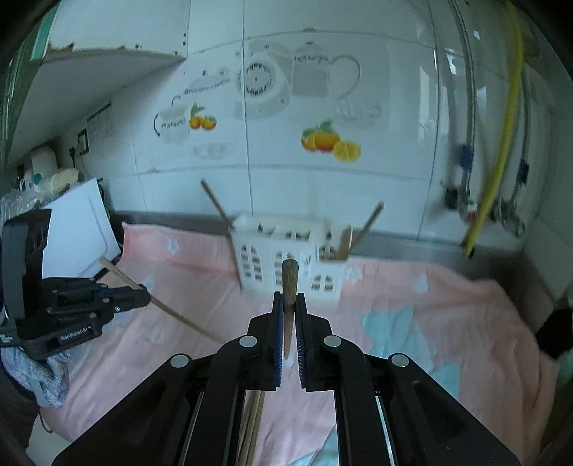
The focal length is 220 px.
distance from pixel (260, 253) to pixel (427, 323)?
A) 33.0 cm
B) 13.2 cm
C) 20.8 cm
A)
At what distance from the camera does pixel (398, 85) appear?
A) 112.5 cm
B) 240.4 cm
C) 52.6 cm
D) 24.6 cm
D)
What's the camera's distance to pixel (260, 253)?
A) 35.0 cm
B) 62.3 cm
A)
